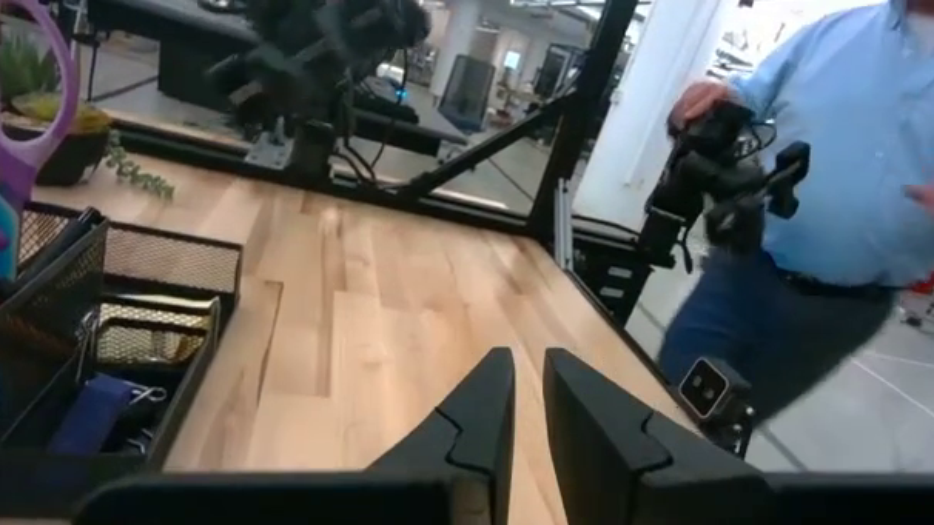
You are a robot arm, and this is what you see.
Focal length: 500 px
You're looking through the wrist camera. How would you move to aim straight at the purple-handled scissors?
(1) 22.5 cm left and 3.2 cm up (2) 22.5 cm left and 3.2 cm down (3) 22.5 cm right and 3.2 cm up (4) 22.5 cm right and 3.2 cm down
1
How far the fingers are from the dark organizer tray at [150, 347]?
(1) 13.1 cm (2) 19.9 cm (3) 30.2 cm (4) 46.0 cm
3
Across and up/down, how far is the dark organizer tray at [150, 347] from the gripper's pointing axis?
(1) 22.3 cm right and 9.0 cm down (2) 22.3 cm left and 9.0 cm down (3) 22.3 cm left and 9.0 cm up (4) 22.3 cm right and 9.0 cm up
2
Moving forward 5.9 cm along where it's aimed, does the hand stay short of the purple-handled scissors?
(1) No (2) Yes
2
